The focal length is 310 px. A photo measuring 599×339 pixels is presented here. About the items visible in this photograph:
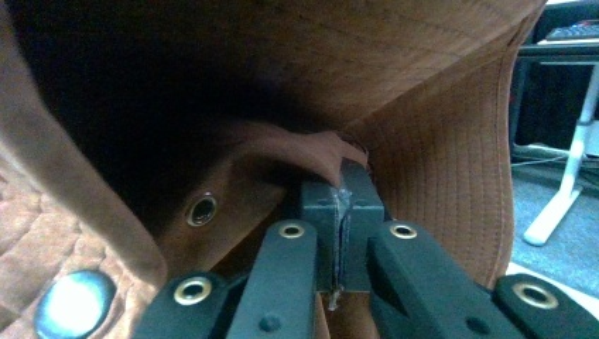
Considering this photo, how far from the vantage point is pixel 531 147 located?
1.698 meters

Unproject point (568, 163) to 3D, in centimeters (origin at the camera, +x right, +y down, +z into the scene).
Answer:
(119.1, -2.7, 134.6)

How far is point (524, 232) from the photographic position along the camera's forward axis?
1272mm

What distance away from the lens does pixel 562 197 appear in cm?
139.7

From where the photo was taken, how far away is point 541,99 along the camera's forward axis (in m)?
1.602

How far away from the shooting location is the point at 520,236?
1.263 metres

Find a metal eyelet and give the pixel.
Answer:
[201,209]

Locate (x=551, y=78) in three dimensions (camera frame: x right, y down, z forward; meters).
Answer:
(1.271, -0.457, 1.533)

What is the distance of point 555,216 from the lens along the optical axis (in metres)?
1.307

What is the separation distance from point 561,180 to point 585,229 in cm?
36.5

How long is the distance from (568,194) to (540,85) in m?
0.579

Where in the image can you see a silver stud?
[74, 304]

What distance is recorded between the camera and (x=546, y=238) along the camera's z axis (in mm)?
1220

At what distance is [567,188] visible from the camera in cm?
138.6
